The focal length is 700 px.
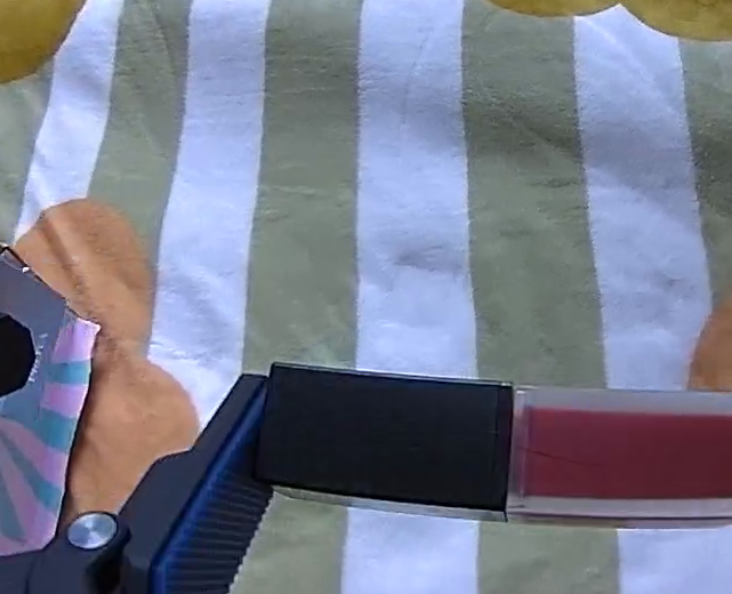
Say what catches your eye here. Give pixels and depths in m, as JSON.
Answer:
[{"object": "lipstick", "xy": [528, 442], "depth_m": 0.101}]

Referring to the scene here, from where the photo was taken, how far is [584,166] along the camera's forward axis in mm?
375

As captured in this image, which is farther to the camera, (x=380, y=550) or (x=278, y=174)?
(x=278, y=174)

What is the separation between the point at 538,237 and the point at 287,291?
14.8cm

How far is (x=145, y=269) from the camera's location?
43.4 cm

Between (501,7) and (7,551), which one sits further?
(501,7)

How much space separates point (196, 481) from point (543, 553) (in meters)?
0.271

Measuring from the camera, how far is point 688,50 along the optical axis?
1.186 ft

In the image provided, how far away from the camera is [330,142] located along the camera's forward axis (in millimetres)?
426

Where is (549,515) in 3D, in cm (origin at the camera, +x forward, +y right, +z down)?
(9.7, 2.6, 3.3)

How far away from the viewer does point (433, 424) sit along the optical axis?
0.344 ft

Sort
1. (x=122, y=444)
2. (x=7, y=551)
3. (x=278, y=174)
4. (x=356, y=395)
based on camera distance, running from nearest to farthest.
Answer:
(x=356, y=395) → (x=7, y=551) → (x=122, y=444) → (x=278, y=174)

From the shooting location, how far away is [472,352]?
37.4 cm

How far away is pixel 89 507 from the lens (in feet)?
1.238

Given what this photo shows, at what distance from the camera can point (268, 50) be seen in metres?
0.442

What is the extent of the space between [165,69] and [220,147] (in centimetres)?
8.4

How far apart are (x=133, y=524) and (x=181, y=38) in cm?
44.6

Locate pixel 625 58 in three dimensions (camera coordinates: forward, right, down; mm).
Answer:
(369, 149, -138)
